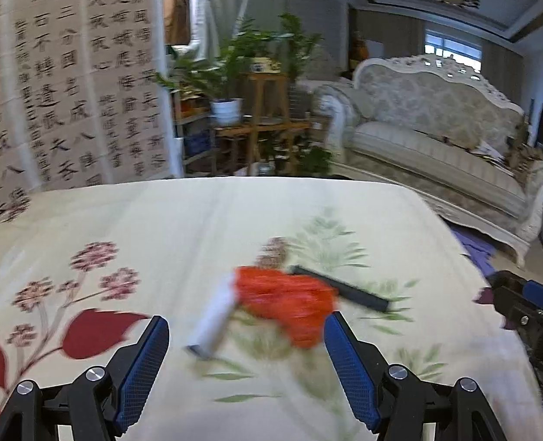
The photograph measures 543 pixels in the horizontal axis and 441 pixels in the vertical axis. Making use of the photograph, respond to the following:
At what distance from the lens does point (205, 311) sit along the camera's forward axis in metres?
0.202

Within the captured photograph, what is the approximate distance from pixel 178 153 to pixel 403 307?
3.900ft

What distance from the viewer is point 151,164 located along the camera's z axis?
107.8 centimetres

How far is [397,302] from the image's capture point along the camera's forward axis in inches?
8.45

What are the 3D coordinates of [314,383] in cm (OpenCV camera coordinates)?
(3.2, 10.8, 15.2)

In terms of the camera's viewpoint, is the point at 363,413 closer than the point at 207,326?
Yes

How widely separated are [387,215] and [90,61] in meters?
1.037

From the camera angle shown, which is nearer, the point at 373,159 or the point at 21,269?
the point at 21,269

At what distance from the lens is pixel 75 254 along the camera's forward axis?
0.250 meters

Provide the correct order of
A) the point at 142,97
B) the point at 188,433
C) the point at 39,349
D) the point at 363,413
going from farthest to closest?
the point at 142,97, the point at 39,349, the point at 188,433, the point at 363,413

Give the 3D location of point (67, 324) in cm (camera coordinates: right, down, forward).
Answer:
(-17.9, 8.7, 16.9)

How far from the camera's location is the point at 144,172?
105.9 centimetres

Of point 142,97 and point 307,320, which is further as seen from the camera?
point 142,97

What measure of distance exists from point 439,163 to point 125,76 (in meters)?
1.663

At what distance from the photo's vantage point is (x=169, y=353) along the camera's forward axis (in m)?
0.165

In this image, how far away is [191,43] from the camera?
3.920 ft

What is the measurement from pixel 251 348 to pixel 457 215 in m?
1.733

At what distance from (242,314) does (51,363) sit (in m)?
0.170

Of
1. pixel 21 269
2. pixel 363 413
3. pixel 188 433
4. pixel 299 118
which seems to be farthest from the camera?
pixel 299 118

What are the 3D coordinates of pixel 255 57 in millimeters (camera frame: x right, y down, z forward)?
(-65, -876, 1228)

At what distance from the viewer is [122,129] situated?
900 mm

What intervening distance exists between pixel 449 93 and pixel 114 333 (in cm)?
243.3

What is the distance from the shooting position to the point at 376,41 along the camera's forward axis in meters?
4.228
